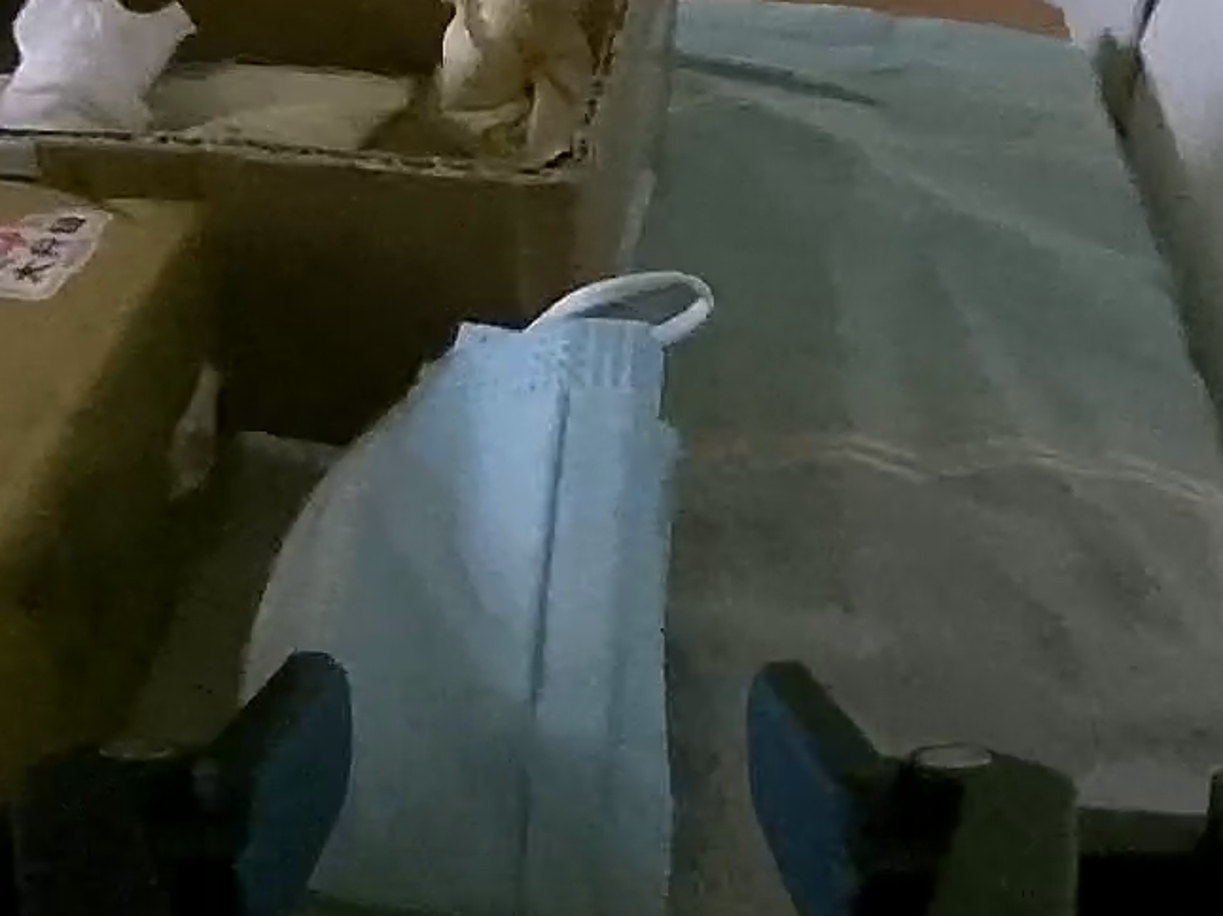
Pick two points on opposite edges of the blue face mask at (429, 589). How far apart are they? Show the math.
Actual size ≈ 5.1 cm
Edge pixels: (271, 578), (664, 607)
Size in pixels = sqrt((664 - 271)^2 + (607 - 578)^2) = 394 px
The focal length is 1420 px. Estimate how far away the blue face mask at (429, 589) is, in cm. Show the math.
Distance from the camera = focal length * actual size / size in pixels = 1420 * 5.1 / 394 = 18.4 cm
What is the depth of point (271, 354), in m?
0.235
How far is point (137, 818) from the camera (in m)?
0.087
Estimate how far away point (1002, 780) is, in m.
0.092
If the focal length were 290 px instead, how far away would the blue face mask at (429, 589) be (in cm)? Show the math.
Distance from the camera = focal length * actual size / size in pixels = 290 * 5.1 / 394 = 3.8 cm
